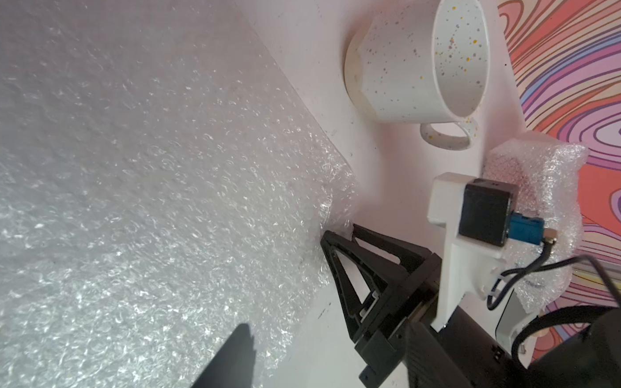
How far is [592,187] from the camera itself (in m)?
0.62

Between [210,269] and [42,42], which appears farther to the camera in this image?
[210,269]

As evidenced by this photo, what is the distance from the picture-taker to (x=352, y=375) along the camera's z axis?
1.032ft

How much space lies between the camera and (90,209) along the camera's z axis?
0.17 metres

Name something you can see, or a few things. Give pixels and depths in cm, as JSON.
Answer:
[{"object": "white speckled mug", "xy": [417, 60], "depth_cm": 18.7}]

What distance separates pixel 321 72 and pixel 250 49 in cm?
6.4

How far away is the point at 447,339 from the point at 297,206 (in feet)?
0.46

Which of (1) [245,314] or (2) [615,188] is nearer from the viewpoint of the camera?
(1) [245,314]

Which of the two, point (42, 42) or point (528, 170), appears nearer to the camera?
point (42, 42)

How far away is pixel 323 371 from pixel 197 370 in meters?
0.12

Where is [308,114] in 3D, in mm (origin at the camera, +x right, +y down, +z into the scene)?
(-1, -62, 240)

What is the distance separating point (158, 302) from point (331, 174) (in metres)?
0.15

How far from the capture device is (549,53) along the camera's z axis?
0.46m

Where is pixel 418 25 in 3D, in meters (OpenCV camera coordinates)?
(0.072, -0.104, 0.185)

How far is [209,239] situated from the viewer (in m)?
0.21

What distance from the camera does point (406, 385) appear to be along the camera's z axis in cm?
38.3

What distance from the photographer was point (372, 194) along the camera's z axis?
300mm

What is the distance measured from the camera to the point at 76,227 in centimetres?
16.3
